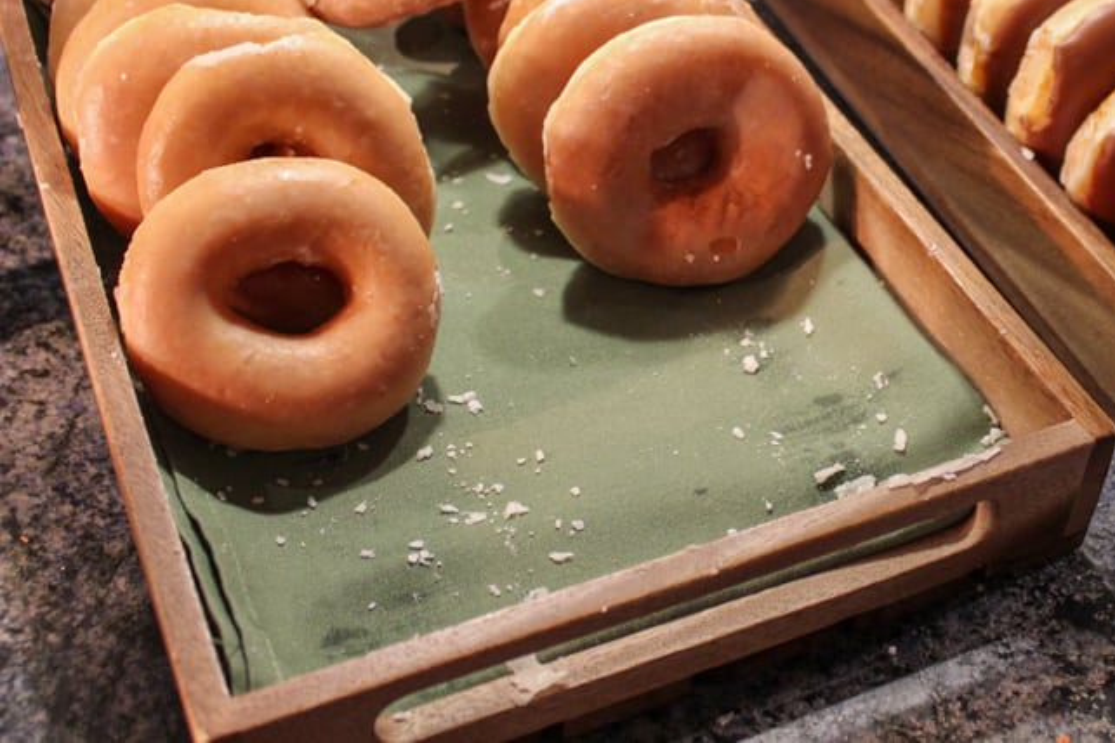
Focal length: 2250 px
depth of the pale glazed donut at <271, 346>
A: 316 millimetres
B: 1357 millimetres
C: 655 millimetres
C
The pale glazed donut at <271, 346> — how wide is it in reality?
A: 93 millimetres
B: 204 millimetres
A
